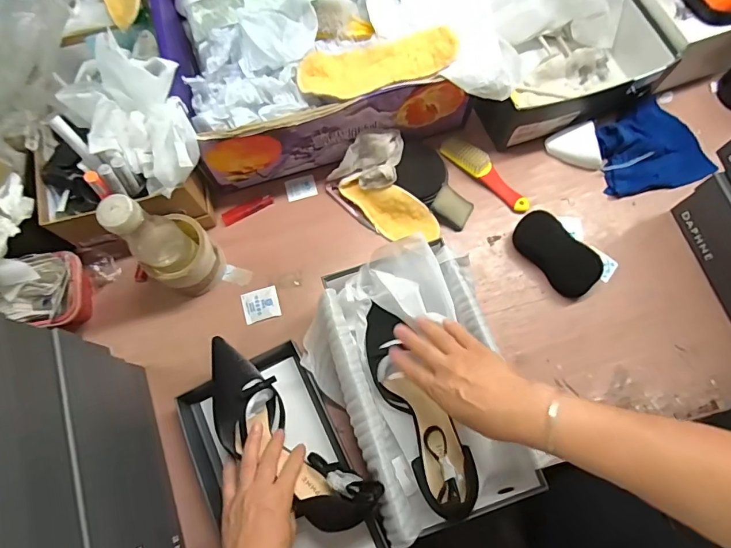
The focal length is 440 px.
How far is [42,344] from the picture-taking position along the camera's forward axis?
0.40m

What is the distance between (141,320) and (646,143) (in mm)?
769

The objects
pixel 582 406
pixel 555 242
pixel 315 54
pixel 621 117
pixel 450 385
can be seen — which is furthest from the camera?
pixel 621 117

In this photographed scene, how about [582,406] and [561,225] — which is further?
[561,225]

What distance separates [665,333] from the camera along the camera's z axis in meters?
0.59

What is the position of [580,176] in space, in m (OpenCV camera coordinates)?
(0.326, -0.148, 0.674)

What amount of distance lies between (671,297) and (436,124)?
412mm

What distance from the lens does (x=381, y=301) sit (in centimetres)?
55.3

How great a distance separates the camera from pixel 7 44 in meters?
0.55

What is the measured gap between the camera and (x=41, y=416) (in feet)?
1.21

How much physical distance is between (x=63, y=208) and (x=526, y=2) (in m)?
0.73

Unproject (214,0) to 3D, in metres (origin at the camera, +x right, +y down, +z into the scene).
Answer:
(-0.207, -0.377, 0.612)

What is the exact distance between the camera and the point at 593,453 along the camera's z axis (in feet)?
1.14

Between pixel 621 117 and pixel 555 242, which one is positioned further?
pixel 621 117

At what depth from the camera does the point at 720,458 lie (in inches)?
11.92

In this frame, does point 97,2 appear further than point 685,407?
Yes

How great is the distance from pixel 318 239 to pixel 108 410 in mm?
336

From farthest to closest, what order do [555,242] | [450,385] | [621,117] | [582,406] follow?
1. [621,117]
2. [555,242]
3. [450,385]
4. [582,406]

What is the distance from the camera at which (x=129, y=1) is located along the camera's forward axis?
0.64 metres

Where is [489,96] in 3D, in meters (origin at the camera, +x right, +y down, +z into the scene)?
(0.159, -0.227, 0.570)

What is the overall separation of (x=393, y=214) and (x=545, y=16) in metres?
0.39

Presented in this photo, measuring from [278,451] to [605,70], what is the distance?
2.446ft

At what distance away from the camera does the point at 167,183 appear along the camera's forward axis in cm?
54.2
